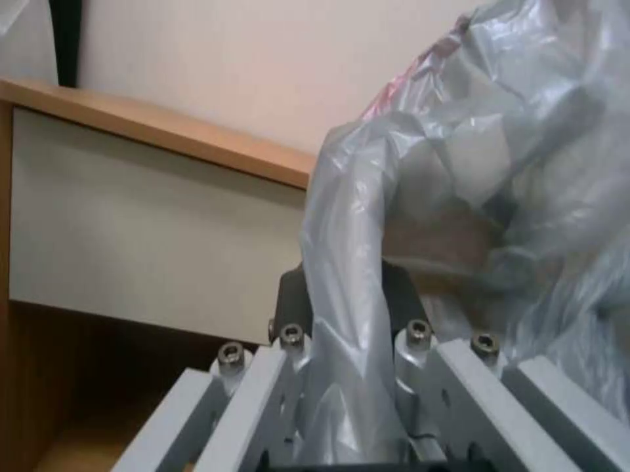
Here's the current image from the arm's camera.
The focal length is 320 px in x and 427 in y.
From the lens, point x=469, y=143 is about 120 mm away.
In terms of distance to the camera, between point x=63, y=179 and point x=464, y=362 the larger belongs to point x=63, y=179.
In camera coordinates, point x=433, y=94 has a depth of 134 mm.
The Euclidean distance from point x=469, y=143 to point x=195, y=245 measures 298 mm.
